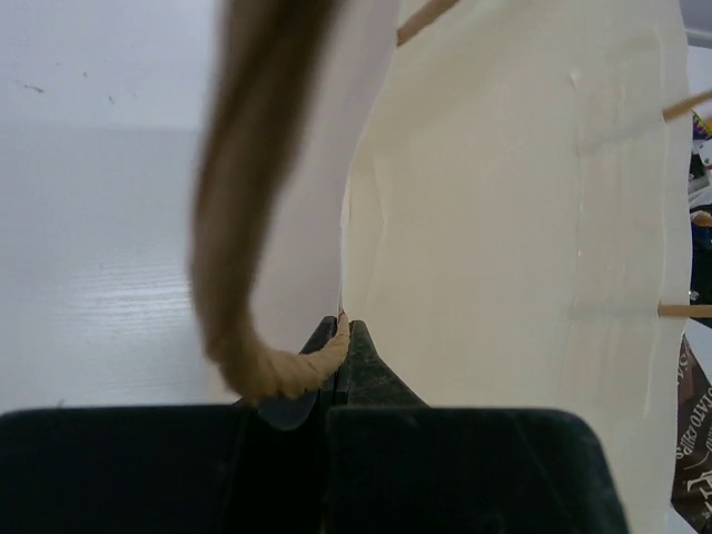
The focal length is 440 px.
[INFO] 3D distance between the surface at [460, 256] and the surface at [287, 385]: 6.4 in.
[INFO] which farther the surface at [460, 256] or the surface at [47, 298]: The surface at [47, 298].
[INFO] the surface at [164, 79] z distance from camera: 15.0 in.
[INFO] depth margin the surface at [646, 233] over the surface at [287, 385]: 6.8 in.
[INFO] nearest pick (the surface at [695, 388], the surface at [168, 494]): The surface at [168, 494].
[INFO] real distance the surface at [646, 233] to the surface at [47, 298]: 16.9 in.
